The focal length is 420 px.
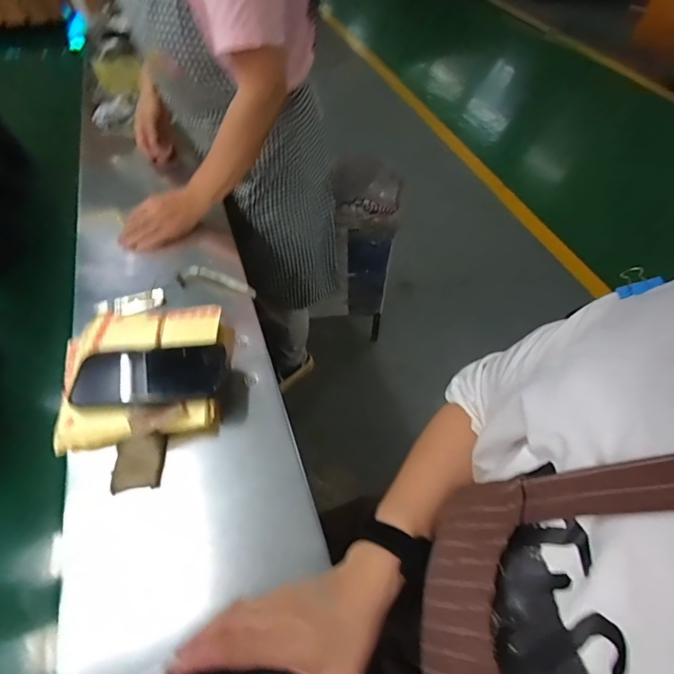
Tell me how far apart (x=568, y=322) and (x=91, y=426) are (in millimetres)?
477

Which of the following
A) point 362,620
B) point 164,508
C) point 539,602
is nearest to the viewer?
point 539,602

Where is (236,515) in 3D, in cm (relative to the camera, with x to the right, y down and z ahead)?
(-33.7, 60.2, 142.2)

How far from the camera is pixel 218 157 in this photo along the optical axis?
2.092 feet

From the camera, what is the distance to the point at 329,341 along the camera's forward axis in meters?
1.513

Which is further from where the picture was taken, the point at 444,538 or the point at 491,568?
the point at 444,538

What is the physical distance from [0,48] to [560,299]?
6.922 feet

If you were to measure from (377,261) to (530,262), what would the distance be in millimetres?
859

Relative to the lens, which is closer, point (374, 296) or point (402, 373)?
point (374, 296)

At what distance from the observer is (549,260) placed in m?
1.826

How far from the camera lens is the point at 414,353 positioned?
159.7 centimetres

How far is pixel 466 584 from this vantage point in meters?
0.250

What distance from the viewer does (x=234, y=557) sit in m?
1.425

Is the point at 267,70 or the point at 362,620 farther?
the point at 267,70

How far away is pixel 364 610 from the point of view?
32.6 centimetres

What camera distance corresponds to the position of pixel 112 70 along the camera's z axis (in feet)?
3.028

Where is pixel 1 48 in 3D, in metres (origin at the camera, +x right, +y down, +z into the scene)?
(-1.077, -0.929, 1.355)

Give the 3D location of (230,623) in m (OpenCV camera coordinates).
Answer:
(-0.082, 0.221, 0.325)

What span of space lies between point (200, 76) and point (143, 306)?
0.354 m

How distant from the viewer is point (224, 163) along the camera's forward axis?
2.126ft

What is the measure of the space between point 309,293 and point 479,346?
838 millimetres

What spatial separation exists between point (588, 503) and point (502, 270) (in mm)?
1573

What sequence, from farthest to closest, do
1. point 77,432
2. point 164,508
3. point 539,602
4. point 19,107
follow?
point 19,107
point 164,508
point 77,432
point 539,602
